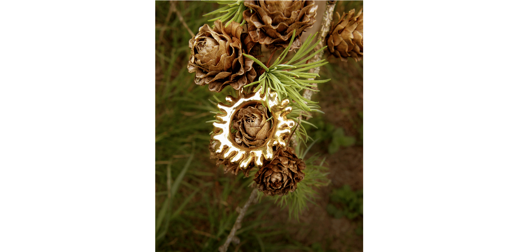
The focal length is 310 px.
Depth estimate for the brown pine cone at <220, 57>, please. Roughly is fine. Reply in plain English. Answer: 98 mm, roughly.
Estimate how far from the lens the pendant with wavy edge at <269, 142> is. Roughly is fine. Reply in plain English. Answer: Somewhere near 114 mm.
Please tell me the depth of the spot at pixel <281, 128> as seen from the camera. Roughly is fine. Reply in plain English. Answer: I'd estimate 114 mm.
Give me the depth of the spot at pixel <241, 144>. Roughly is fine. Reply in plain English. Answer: It's 117 mm away.
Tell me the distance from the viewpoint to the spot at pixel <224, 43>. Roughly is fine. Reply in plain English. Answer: Looks like 98 mm.
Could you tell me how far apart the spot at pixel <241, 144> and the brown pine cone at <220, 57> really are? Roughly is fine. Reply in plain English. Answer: Roughly 35 mm in a straight line.
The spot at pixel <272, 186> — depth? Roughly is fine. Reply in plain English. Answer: It's about 124 mm away.
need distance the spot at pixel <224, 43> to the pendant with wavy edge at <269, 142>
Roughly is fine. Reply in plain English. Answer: About 39 mm.
